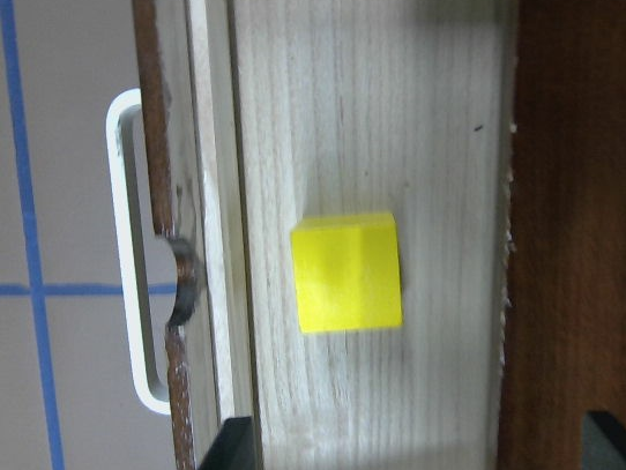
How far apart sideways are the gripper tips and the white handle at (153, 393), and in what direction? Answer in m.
0.127 to the left
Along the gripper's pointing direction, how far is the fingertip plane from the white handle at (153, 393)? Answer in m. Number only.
0.113
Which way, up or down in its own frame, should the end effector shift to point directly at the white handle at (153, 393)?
down
